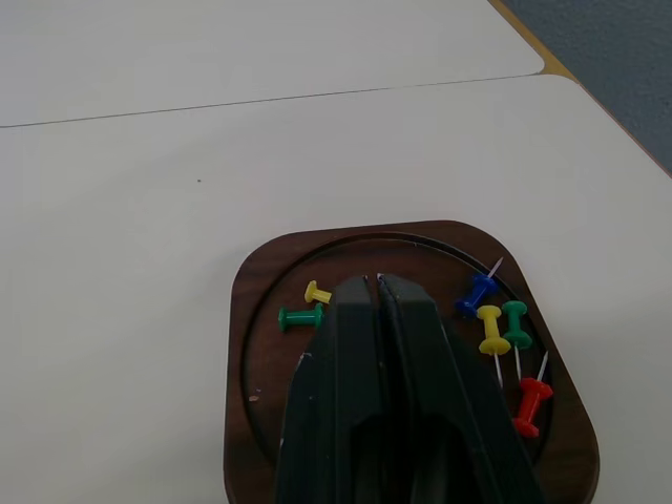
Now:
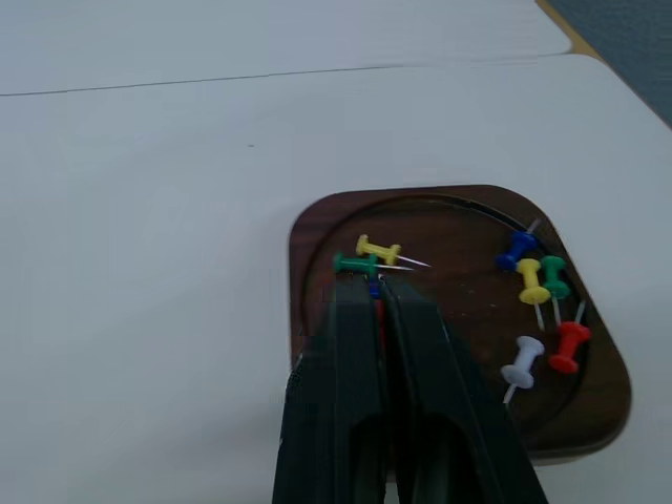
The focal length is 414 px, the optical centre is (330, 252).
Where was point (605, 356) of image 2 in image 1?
[570, 416]
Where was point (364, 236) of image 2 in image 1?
[314, 282]
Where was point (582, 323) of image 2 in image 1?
[544, 379]
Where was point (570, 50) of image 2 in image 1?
[543, 71]
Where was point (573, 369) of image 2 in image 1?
[534, 433]
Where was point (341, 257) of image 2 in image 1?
[286, 312]
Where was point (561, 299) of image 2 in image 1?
[524, 350]
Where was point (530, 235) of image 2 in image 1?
[491, 278]
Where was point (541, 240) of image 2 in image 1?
[504, 283]
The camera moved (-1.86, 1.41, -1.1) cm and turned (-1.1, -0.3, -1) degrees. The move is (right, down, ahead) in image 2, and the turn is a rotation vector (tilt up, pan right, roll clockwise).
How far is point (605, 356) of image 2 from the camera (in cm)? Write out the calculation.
In image 1: (570, 416)
Lens distortion: small
Without the rotation = (570, 416) rotated by (1.1, 0.3, 1) degrees = (568, 412)
Parallax in y = 412 - 356 = 56 px
Pixels from centre = 412 - 252 = 160 px
Depth = (focal length × move down - pixels from centre × move ahead) / parallax = (414 × 1.41 - 160 × (-1.1)) / 56 = (583.74 - (-176)) / 56 = 759.74 / 56 = 13.6 cm
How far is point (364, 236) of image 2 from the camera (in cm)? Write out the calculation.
In image 1: (314, 282)
Lens distortion: small
Without the rotation = (314, 282) rotated by (1.1, 0.3, 1) degrees = (316, 274)
Parallax in x = 316 - 364 = -48 px
Pixels from centre = 316 - 330 = -14 px
Depth = (focal length × move right - pixels from centre × move ahead) / parallax = (414 × (-1.86) - (-14) × (-1.1)) / (-48) = (-770.04 - 15.4) / (-48) = -785.44 / (-48) = 16.4 cm
